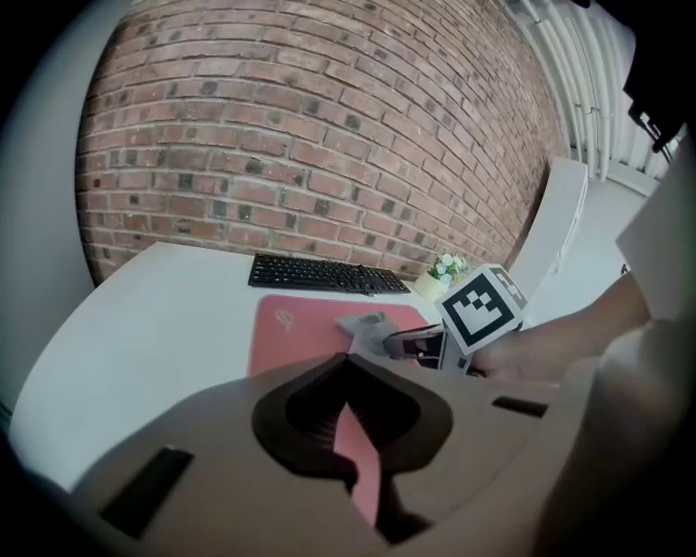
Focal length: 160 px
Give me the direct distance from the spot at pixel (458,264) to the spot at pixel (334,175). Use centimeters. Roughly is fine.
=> About 44 centimeters.
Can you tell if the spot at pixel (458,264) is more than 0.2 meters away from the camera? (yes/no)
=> Yes.
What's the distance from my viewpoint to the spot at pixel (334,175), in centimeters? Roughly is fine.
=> About 38 centimeters.
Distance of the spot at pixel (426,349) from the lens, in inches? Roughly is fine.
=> About 7 inches.
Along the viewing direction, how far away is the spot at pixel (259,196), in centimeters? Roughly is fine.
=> About 35 centimeters.
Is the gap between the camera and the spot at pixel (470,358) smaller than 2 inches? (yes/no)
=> No.
